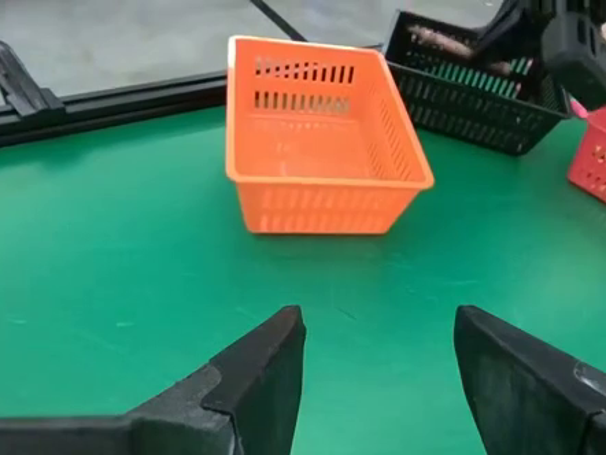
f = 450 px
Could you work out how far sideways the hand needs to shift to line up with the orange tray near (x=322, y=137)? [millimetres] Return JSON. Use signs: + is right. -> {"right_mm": -23}
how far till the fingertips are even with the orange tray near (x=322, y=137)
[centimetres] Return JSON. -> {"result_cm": 26.3}
